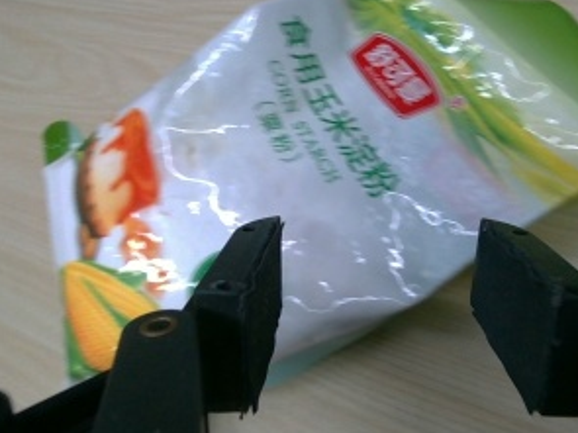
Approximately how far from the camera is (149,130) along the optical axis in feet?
0.45

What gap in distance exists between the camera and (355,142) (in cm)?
13.4

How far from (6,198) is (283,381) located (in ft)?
0.60

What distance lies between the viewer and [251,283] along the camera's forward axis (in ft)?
0.24

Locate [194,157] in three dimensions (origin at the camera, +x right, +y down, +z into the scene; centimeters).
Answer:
(-2.7, -1.7, 13.0)

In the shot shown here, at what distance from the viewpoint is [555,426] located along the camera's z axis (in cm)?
11.8

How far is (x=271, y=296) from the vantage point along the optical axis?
0.09 meters

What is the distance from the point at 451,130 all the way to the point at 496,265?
0.195ft

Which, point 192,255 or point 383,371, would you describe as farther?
point 383,371

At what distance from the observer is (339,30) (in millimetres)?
150

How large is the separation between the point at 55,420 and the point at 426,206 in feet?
0.33

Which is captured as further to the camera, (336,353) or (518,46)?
(336,353)

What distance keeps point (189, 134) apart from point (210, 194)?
21 mm

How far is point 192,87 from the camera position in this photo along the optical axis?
5.36 inches

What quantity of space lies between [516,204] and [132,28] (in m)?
0.24

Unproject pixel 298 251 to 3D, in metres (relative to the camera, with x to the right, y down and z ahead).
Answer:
(0.003, 0.010, 0.124)

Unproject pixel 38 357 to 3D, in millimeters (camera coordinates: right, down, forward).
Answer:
(-105, 59, 191)

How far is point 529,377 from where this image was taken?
7.1 centimetres

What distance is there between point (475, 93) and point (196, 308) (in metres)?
0.11

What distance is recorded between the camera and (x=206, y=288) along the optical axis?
71mm
